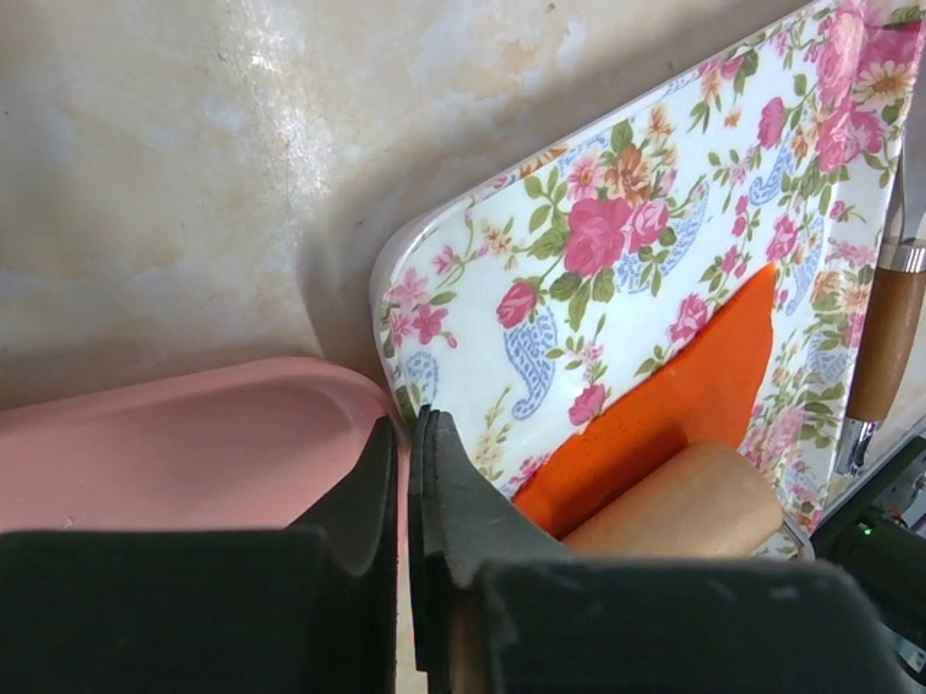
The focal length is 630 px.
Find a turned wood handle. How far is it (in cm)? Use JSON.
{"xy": [893, 314], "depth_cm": 28.7}
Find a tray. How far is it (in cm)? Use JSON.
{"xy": [556, 281], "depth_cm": 17.3}
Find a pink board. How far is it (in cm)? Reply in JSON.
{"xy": [214, 448], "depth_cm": 13.6}
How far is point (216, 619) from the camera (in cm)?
3.1
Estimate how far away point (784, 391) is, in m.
0.289
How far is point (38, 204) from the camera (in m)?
0.102
